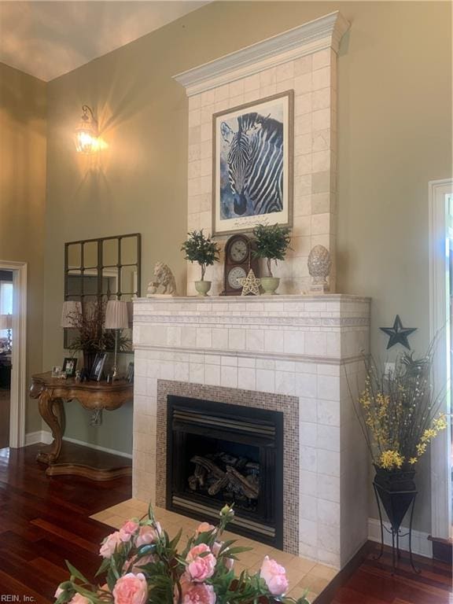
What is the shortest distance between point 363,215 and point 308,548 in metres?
2.20

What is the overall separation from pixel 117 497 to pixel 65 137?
3.87 m

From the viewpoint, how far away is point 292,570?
2.55 metres

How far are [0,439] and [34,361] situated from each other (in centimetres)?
105

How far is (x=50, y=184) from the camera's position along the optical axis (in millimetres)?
5082

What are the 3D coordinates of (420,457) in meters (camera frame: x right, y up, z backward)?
(1.24, -0.99, -2.75)

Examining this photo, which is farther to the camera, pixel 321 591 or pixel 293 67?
pixel 293 67

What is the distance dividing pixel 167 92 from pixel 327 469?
351 centimetres

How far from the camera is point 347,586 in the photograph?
2.43 meters

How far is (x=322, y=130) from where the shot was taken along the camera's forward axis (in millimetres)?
3086

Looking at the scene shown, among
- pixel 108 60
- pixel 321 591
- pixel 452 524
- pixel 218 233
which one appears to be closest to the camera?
pixel 321 591

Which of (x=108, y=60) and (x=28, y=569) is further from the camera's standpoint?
(x=108, y=60)

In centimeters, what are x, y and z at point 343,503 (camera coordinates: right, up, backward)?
(71, -123, -262)

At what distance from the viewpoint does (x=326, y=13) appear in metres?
3.14

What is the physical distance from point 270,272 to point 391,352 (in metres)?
1.00

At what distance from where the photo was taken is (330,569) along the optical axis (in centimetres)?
256

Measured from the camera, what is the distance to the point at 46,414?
4156mm

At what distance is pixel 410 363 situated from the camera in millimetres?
2676

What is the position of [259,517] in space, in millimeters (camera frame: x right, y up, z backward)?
(219, -1446, -2896)

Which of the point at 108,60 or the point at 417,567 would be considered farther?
the point at 108,60

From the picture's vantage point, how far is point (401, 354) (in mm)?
2836

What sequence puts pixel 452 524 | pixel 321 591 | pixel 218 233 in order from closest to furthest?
1. pixel 321 591
2. pixel 452 524
3. pixel 218 233

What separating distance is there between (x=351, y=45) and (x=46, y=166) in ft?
12.0
